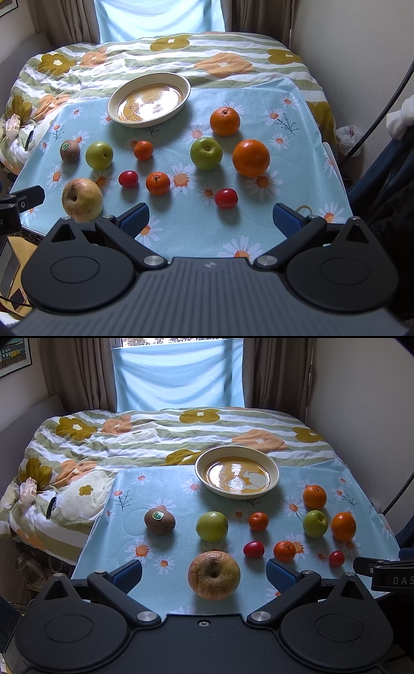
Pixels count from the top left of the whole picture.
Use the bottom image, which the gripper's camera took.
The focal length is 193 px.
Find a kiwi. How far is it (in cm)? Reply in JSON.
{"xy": [160, 522], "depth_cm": 33.2}
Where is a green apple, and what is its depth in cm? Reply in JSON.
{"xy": [212, 526], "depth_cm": 31.1}
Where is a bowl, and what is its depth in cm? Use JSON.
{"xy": [275, 467], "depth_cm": 43.3}
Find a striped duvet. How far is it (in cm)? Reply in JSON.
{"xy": [155, 436], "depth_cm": 98.8}
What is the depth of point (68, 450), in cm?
89.0
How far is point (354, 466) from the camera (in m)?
0.862
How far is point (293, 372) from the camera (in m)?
1.084
